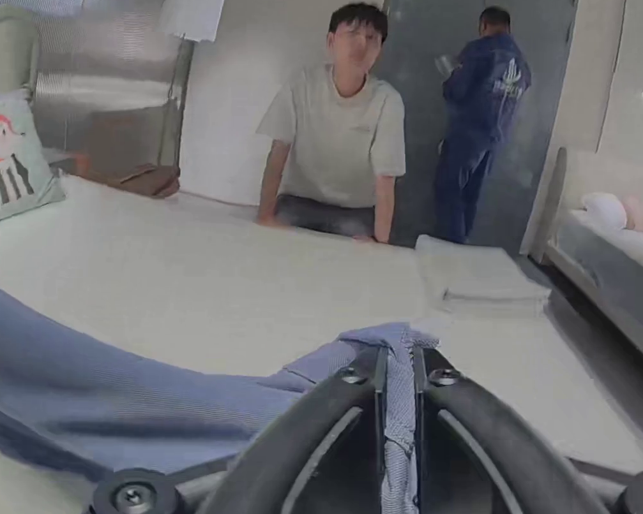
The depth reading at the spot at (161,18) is 1.6 metres.
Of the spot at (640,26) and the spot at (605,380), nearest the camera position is the spot at (605,380).
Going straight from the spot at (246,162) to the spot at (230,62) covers 0.7 metres.
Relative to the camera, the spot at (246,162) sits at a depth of 2.6 metres.
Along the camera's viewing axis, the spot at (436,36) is 2.1 metres out.
